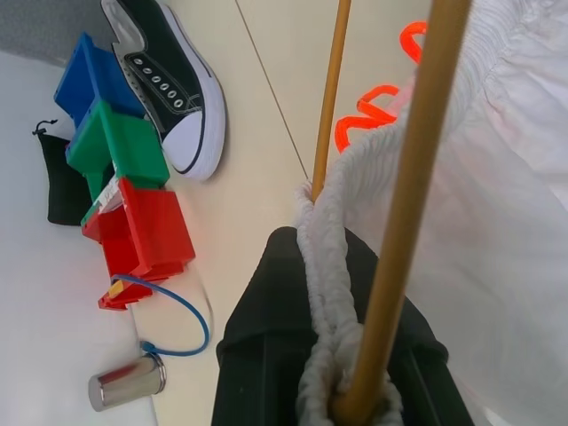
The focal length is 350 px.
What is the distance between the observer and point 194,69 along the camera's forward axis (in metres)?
0.40

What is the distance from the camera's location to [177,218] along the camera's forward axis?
0.46m

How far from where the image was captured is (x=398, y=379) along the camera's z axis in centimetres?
6.3

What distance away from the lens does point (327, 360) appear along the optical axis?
0.07m

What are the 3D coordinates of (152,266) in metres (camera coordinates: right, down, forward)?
(-0.149, 0.060, 0.401)

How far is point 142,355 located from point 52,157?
352 millimetres

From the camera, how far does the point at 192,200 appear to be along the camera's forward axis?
45.5cm

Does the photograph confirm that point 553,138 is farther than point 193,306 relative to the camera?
No

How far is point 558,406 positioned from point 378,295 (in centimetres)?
19.6

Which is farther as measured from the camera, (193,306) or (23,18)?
(23,18)

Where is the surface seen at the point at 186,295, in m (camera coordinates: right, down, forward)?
(-0.126, 0.106, 0.462)

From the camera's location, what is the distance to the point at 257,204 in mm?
372

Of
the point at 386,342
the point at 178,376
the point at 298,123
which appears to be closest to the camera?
the point at 386,342

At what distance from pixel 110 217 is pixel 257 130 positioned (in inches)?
10.21

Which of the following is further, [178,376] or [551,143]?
[178,376]

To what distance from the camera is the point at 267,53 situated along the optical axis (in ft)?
1.19

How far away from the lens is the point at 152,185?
476 millimetres

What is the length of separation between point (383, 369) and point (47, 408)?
54.3 cm

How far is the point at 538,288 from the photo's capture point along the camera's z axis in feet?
0.63

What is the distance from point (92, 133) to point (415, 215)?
1.787ft

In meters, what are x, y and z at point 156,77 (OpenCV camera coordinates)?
(-0.148, -0.162, 0.411)

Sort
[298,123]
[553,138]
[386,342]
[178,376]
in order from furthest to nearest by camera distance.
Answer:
[178,376] > [298,123] > [553,138] > [386,342]

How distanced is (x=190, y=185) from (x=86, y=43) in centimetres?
25.8
